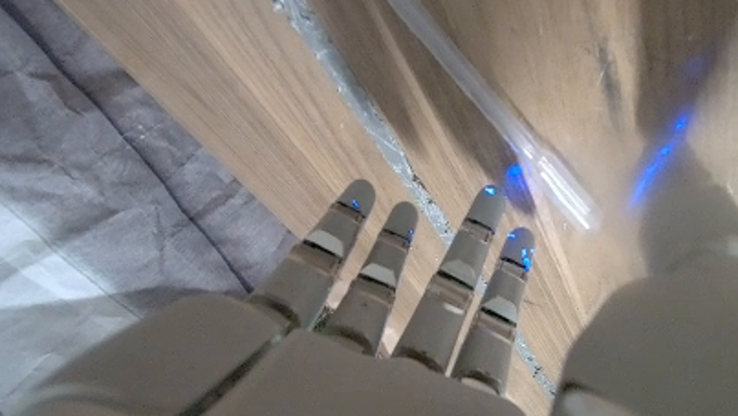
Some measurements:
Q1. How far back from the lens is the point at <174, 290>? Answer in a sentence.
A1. The estimated depth of the point at <174, 290> from the camera is 44.3 cm.

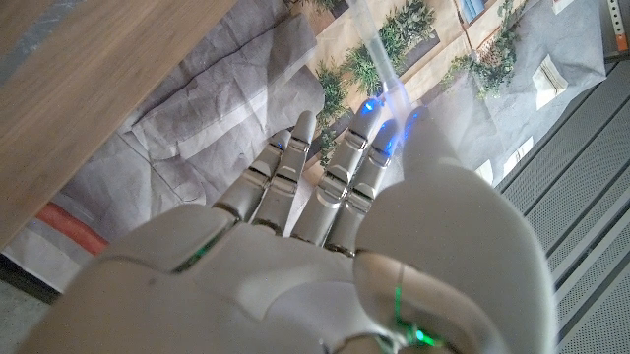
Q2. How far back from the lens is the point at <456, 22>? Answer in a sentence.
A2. The estimated depth of the point at <456, 22> from the camera is 54.9 cm.

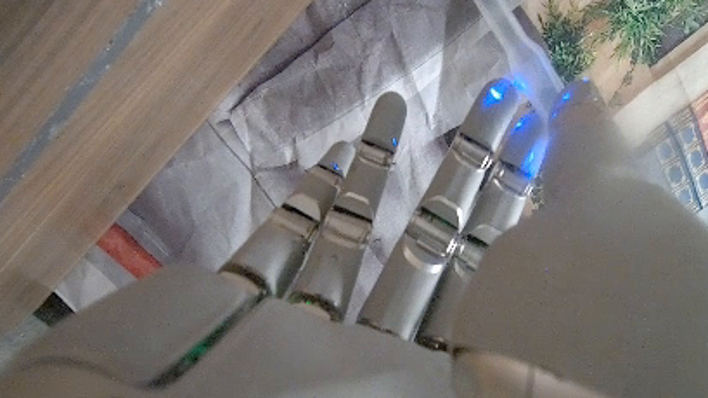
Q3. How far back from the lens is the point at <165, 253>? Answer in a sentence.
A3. The estimated depth of the point at <165, 253> from the camera is 59.1 cm.

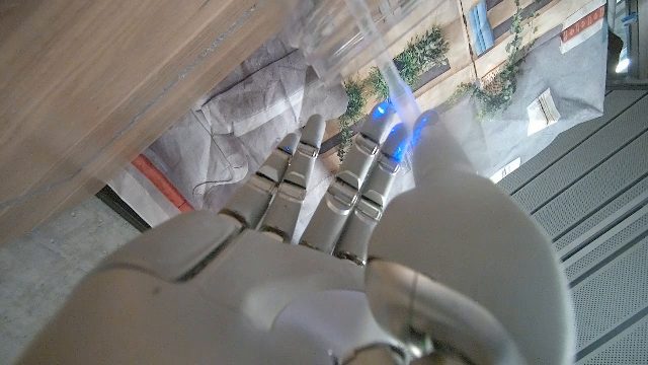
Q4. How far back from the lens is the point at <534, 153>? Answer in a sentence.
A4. The estimated depth of the point at <534, 153> from the camera is 85.7 cm.

